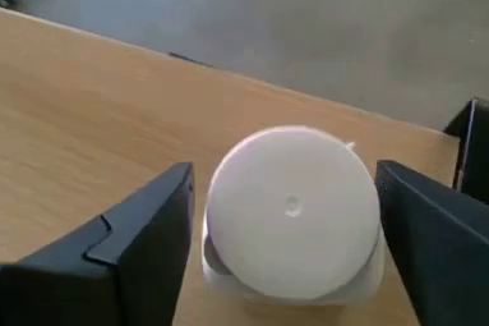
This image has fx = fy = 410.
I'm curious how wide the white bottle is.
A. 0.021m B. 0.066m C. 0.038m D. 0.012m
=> C.
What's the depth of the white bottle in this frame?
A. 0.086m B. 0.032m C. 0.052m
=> A.
